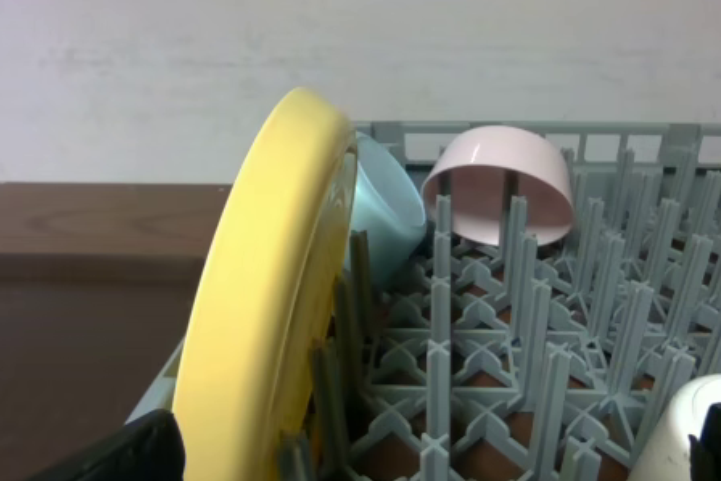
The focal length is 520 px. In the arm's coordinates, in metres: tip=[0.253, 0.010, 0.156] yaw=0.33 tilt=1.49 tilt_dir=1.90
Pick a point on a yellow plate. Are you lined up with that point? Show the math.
Yellow plate: at (261, 312)
Spot straight below the gripper: below the image
Offset right in the image ≈ -0.047 m
Offset up in the image ≈ 0.053 m
Image right, in the arm's axes = (cos(yaw), sin(yaw)) = (cos(0.33), sin(0.33)) = (0.946, 0.324)
Image up, in the arm's axes = (-sin(yaw), cos(yaw)) = (-0.324, 0.946)
Move = offset right × image right + offset up × image up = -0.047 × (0.946, 0.324) + 0.053 × (-0.324, 0.946) = (-0.062, 0.035) m
Goal = tip + move = (0.253, 0.010) + (-0.062, 0.035) = (0.191, 0.045) m
Distance to move = √((-0.062)² + 0.035²) = 0.071 m
Lined up (within 0.02 m)? 0.071 ≥ 0.02, so no
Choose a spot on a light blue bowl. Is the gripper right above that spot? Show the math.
Light blue bowl: at (390, 216)
Spot straight below the gripper: below the image
Offset right in the image ≈ -0.030 m
Offset up in the image ≈ 0.263 m
Image right, in the arm's axes = (cos(yaw), sin(yaw)) = (cos(0.33), sin(0.33)) = (0.946, 0.324)
Image up, in the arm's axes = (-sin(yaw), cos(yaw)) = (-0.324, 0.946)
Move = offset right × image right + offset up × image up = -0.030 × (0.946, 0.324) + 0.263 × (-0.324, 0.946) = (-0.114, 0.239) m
Goal = tip + move = (0.253, 0.010) + (-0.114, 0.239) = (0.139, 0.249) m
Distance to move = √((-0.114)² + 0.239²) = 0.265 m
Lined up (within 0.02 m)? 0.265 ≥ 0.02, so no
